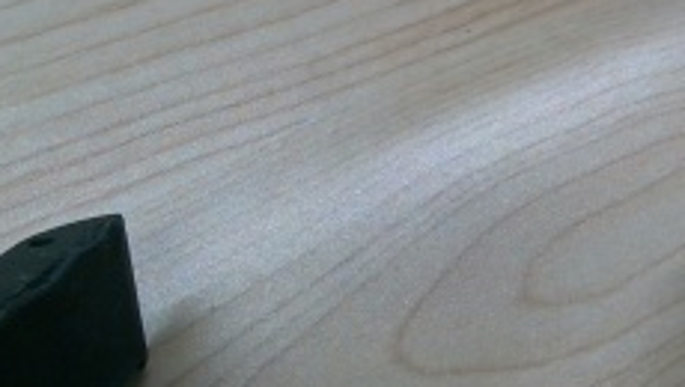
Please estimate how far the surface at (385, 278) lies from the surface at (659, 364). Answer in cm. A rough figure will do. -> 4
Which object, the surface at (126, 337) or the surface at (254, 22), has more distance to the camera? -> surface at (254, 22)
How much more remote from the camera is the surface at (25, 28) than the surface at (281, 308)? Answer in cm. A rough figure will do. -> 3
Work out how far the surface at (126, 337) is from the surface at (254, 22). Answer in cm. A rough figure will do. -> 7
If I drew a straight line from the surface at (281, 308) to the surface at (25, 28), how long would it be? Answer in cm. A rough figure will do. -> 8
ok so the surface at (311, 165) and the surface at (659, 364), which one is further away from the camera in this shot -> surface at (311, 165)
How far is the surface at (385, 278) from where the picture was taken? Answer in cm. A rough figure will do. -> 10
